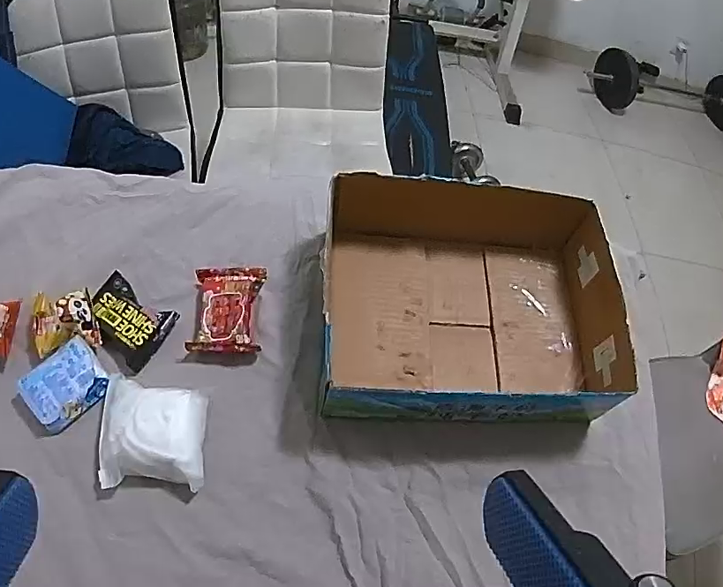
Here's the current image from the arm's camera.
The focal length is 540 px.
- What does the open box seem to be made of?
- It seems to be made of cardboard.
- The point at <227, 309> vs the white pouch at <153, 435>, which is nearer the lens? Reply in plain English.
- The white pouch is nearer.
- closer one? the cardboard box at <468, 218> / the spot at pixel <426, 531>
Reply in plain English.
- the spot at pixel <426, 531>
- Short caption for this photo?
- Small packets beside an open box
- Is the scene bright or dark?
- Fairly bright
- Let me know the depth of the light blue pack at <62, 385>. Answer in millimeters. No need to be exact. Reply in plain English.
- It's 503 millimetres away.
